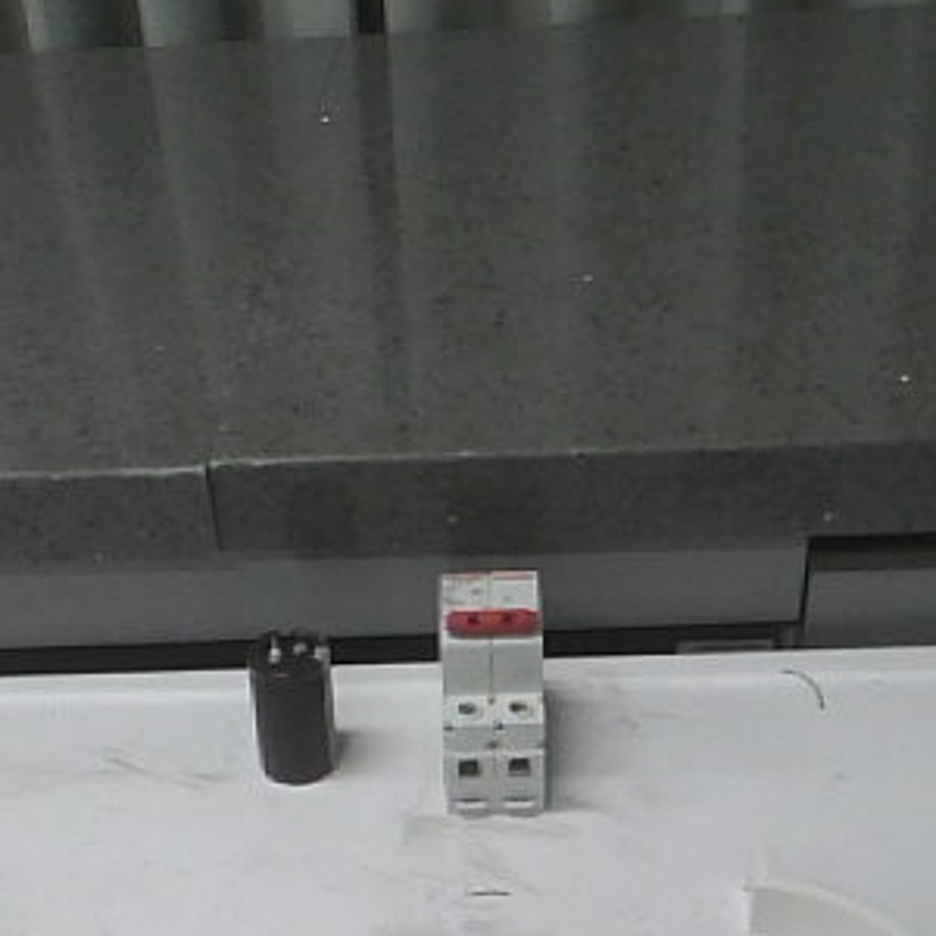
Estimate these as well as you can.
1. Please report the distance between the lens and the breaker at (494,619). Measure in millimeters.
518mm
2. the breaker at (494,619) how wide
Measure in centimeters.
3.3cm
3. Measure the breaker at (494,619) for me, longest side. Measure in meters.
0.083m
